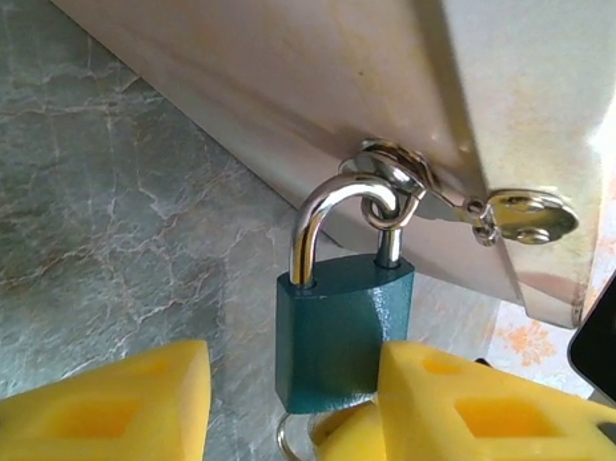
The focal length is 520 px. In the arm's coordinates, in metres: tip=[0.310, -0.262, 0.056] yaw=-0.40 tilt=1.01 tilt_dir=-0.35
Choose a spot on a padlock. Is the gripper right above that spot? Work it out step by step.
Padlock: pixel (341, 331)
Going straight down, the gripper lands at: (294, 364)
Error right in the picture ≈ 0.007 m
Error up in the picture ≈ 0.005 m
Picture right, in the arm's axes = (cos(yaw), sin(yaw)) = (cos(-0.40), sin(-0.40)) = (0.921, -0.389)
Picture up, in the arm's axes = (-sin(yaw), cos(yaw)) = (0.389, 0.921)
Move = error right × picture right + error up × picture up = 0.007 × (0.921, -0.389) + 0.005 × (0.389, 0.921) = (0.008, 0.002) m
Goal = tip + move = (0.310, -0.262) + (0.008, 0.002) = (0.318, -0.260) m
Distance to move = √(0.008² + 0.002²) = 0.008 m
Lined up (within 0.02 m)? 0.008 < 0.02, so yes
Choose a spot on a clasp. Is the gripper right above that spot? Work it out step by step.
Clasp: pixel (394, 177)
Going straight down, the gripper lands at: (294, 364)
Error right in the picture ≈ 0.016 m
Error up in the picture ≈ 0.033 m
Picture right, in the arm's axes = (cos(yaw), sin(yaw)) = (cos(-0.40), sin(-0.40)) = (0.921, -0.389)
Picture up, in the arm's axes = (-sin(yaw), cos(yaw)) = (0.389, 0.921)
Move = error right × picture right + error up × picture up = 0.016 × (0.921, -0.389) + 0.033 × (0.389, 0.921) = (0.028, 0.024) m
Goal = tip + move = (0.310, -0.262) + (0.028, 0.024) = (0.338, -0.238) m
Distance to move = √(0.028² + 0.024²) = 0.037 m
Lined up (within 0.02 m)? 0.037 ≥ 0.02, so no
